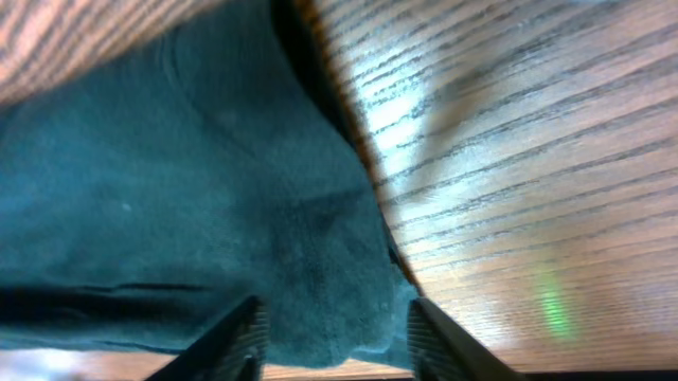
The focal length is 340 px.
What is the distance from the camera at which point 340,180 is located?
0.316 feet

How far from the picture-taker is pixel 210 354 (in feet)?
0.20

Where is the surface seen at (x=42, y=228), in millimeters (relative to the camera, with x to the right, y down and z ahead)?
(-114, 15, 132)

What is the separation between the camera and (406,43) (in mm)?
69

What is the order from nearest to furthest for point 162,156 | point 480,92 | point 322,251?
point 480,92 < point 162,156 < point 322,251

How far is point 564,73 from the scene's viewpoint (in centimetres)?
7.0

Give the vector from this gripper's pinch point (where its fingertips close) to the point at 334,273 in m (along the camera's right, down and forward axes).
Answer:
(0.000, -0.004, 0.030)

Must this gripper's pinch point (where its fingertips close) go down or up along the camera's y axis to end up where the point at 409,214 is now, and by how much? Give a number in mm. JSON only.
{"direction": "up", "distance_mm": 27}

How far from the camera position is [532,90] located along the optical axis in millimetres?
74

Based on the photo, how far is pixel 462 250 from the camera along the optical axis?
119mm

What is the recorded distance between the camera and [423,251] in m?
0.12

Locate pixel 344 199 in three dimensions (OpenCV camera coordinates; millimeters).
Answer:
(3, 3, 102)

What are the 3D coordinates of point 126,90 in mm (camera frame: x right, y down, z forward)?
(-51, -24, 83)

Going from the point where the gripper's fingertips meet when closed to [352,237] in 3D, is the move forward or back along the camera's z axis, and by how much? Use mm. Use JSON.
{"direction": "forward", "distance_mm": 18}

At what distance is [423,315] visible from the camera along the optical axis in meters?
0.08

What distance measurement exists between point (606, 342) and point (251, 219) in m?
0.17

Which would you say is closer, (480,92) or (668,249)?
(480,92)

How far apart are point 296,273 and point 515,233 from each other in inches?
3.02

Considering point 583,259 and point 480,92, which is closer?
point 480,92

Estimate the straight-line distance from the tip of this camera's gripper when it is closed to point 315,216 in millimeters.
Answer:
30

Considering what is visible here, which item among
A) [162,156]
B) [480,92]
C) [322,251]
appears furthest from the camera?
[322,251]

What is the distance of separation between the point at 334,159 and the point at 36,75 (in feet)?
0.26

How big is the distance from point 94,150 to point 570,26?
4.70 inches

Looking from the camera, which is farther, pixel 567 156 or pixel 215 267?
pixel 215 267

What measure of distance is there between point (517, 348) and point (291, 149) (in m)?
0.17

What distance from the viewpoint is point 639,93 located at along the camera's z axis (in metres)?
0.07

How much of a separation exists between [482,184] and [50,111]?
0.389ft
